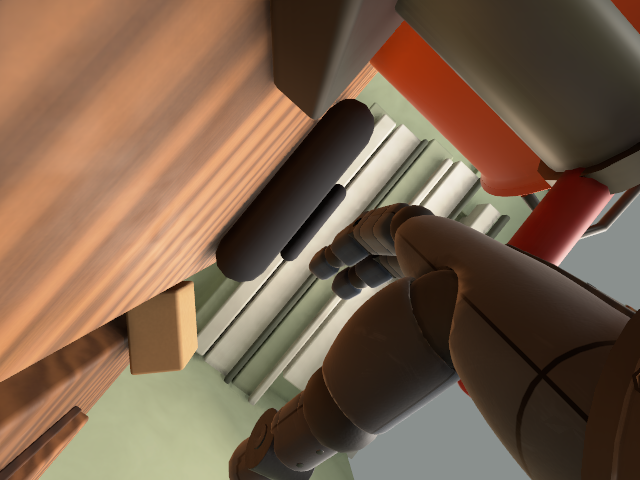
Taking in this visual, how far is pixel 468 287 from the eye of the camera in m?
0.063

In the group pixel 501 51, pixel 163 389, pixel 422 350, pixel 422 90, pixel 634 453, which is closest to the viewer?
pixel 634 453

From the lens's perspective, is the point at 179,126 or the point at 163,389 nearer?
the point at 179,126

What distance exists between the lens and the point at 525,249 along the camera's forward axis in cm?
14.3

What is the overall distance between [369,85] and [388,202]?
54.54 inches

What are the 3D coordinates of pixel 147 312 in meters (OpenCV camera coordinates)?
(-0.266, 0.112, 0.466)

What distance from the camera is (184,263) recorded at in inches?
16.13

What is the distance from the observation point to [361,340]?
74mm

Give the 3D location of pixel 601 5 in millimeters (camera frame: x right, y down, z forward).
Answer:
(112, -93, 120)

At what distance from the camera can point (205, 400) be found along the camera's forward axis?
8.110 ft

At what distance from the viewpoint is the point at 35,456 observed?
396 millimetres

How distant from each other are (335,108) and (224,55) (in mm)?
395

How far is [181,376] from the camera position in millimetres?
2514

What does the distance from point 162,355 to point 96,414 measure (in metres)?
1.799

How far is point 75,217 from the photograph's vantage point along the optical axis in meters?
0.125

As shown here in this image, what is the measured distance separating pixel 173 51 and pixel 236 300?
2994 millimetres

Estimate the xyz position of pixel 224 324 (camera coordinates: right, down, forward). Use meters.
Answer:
(-0.922, 0.816, 2.922)

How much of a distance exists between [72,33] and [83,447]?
7.006ft

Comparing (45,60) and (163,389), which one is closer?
(45,60)

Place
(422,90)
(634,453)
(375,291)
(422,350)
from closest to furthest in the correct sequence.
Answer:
(634,453) → (422,350) → (422,90) → (375,291)

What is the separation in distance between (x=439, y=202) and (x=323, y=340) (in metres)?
1.830

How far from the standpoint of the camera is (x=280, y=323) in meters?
3.003

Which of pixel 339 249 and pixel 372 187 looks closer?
pixel 339 249
